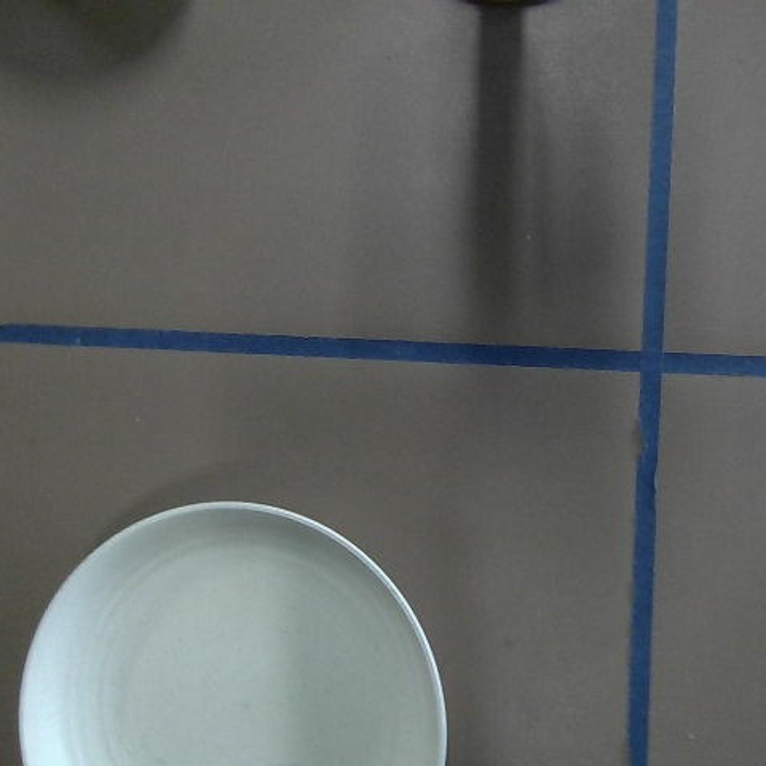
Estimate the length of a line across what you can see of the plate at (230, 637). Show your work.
True size: about 18.5 cm
Edges: (35, 633), (423, 633)
Apparent size = 423 - 35 = 388 px
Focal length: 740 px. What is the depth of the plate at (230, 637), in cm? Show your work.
Depth = focal length * true size / apparent size = 740 * 18.5 / 388 = 35.3 cm
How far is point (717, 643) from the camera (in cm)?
35.2
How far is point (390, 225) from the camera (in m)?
0.37
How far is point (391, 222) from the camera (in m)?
0.37
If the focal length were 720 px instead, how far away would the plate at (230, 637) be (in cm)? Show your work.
Depth = focal length * true size / apparent size = 720 * 18.5 / 388 = 34.3 cm
